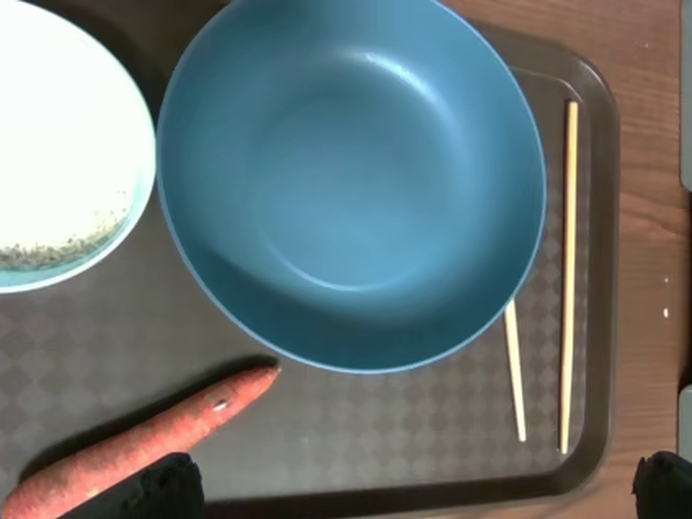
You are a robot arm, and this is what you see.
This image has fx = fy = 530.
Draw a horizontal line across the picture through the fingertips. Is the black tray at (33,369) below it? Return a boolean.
false
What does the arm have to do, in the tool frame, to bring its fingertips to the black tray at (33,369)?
left by 7.2 inches, down by 2.7 inches, forward by 5.4 inches
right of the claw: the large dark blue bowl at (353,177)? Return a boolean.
false
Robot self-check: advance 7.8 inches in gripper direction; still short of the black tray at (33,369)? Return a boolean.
false
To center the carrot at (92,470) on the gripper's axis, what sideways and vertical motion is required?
left by 5.7 inches, down by 4.0 inches
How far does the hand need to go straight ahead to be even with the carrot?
4.2 inches
